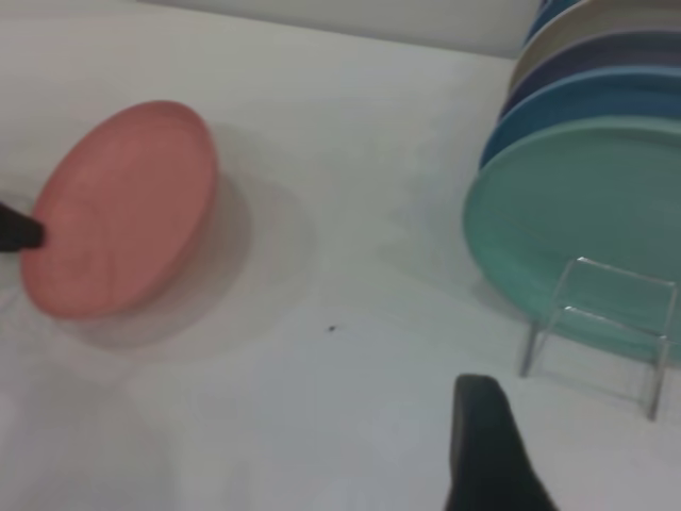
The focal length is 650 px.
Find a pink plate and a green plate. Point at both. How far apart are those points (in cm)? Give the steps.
Pink plate: at (123, 207), depth ≈ 57.6 cm
Green plate: at (585, 188), depth ≈ 38.3 cm
Gap in the image plane ≈ 33.4 cm
Depth gap = 57.6 - 38.3 = 19.3 cm
Straight-line distance = √(gap in the image plane² + depth gap²) = √(33.4² + 19.3²) = 38.6 cm
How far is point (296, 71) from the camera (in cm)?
70.8
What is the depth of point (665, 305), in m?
0.429
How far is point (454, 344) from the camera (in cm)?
49.1
